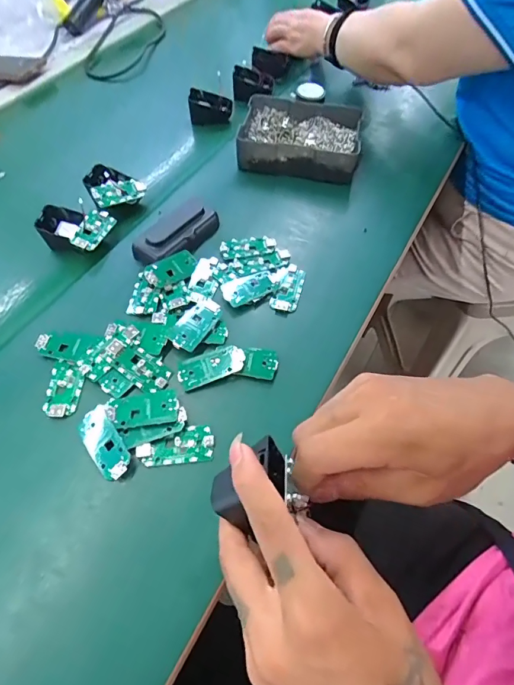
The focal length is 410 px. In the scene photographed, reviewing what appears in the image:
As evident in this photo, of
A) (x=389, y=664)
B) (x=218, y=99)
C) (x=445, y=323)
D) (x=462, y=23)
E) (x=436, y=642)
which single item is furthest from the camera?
(x=445, y=323)

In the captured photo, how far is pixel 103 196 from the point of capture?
51.1cm

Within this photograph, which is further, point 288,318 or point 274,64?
point 274,64

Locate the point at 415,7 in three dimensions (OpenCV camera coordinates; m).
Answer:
(0.208, -0.438, 0.538)

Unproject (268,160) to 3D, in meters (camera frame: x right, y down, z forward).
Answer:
(0.016, -0.248, 0.559)

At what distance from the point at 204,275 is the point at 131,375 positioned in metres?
0.142

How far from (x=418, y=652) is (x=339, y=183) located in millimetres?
518

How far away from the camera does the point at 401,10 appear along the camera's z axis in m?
0.563

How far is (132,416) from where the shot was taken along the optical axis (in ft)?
1.184

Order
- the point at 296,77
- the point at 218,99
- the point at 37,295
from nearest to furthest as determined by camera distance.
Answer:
the point at 37,295
the point at 218,99
the point at 296,77

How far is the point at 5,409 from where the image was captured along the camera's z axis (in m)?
0.386

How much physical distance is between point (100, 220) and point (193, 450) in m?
0.307

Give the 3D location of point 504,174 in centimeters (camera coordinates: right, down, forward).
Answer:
(36.9, -25.1, 61.4)

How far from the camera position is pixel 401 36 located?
0.610m

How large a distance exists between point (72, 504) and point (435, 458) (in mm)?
279

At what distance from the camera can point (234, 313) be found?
0.432 metres

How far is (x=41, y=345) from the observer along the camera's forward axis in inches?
15.81

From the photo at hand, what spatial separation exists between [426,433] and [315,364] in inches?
8.92

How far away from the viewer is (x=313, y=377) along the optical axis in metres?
0.420

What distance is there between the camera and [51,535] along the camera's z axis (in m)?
0.317

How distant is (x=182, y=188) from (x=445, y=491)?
50.0 centimetres

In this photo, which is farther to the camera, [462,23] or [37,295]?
[462,23]
